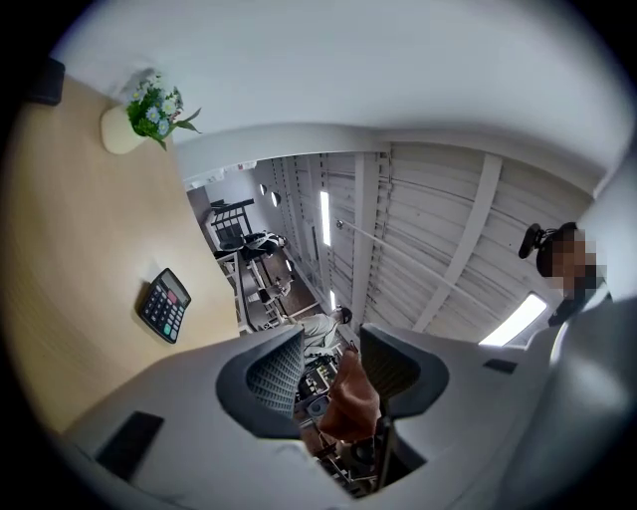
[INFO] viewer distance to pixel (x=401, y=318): 2.84 metres.
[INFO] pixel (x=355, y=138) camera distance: 1.39 metres.
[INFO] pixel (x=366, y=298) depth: 3.81 metres.
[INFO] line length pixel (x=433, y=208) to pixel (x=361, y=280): 2.20 metres.
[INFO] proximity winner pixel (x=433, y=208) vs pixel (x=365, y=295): Pixel (x=433, y=208).
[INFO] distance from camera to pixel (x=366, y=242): 2.81 metres.
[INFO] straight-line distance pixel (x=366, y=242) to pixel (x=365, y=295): 1.63 metres.
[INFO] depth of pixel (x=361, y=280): 3.36 metres.
